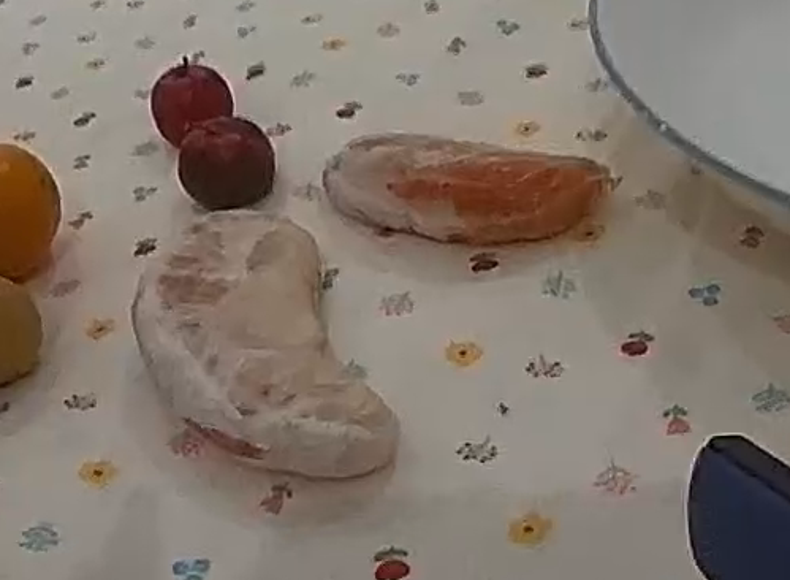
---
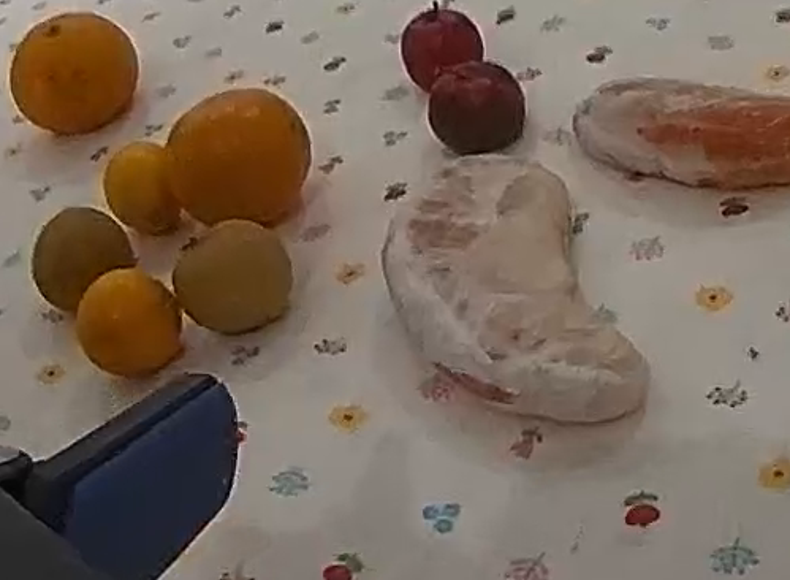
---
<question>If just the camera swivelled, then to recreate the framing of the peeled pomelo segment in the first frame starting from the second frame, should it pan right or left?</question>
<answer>right</answer>
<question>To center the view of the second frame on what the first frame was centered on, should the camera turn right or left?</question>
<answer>right</answer>
